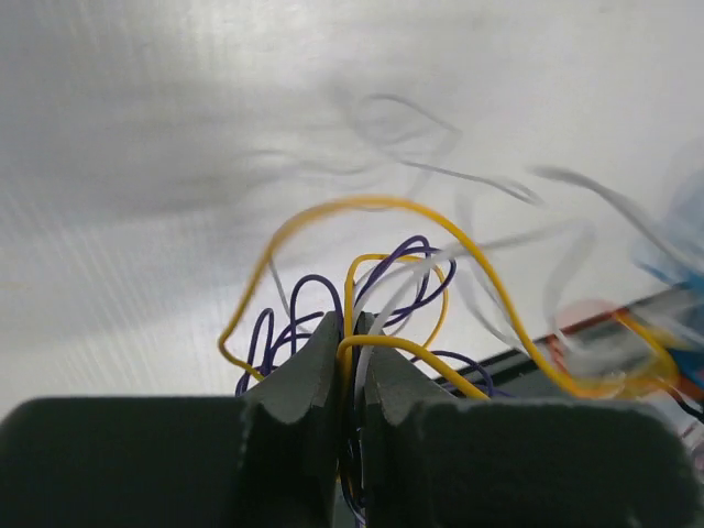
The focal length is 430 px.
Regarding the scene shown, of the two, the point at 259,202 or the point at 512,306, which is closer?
the point at 259,202

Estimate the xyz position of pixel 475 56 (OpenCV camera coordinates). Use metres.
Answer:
(0.054, -0.094, 0.182)

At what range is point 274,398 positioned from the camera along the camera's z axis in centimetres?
7.6

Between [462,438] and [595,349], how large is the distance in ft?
1.410

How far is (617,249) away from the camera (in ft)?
1.058

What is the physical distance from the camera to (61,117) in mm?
134

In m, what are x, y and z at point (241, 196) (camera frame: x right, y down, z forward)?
(-0.042, -0.031, 0.167)

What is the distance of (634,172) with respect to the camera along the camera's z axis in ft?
0.908

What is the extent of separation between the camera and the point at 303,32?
0.149 metres

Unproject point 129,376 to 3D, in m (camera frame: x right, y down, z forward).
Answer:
(-0.101, 0.046, 0.199)

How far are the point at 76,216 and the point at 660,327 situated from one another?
50.2 centimetres

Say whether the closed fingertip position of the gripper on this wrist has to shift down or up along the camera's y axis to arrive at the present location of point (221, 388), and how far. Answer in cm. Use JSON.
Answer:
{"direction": "down", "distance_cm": 3.9}

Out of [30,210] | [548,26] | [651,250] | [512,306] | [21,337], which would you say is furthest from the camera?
[651,250]

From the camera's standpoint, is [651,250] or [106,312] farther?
[651,250]

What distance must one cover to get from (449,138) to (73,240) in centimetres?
16.1

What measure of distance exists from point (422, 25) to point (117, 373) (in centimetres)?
19.7

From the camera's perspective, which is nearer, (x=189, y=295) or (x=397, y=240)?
(x=189, y=295)

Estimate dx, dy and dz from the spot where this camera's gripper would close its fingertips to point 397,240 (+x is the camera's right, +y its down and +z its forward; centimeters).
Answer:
(2.6, -3.5, 6.9)

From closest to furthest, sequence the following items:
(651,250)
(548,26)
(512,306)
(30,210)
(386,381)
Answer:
(386,381) < (30,210) < (548,26) < (512,306) < (651,250)

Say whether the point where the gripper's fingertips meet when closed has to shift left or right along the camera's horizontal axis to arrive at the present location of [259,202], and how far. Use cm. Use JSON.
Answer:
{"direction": "left", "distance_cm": 3.4}

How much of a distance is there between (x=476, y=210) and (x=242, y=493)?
8.65 inches

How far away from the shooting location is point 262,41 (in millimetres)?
145

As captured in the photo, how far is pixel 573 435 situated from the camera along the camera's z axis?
0.103ft

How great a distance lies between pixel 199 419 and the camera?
3.3 centimetres

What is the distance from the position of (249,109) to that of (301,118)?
21mm

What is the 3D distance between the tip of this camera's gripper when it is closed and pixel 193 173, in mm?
80

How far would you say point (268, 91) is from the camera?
0.155 meters
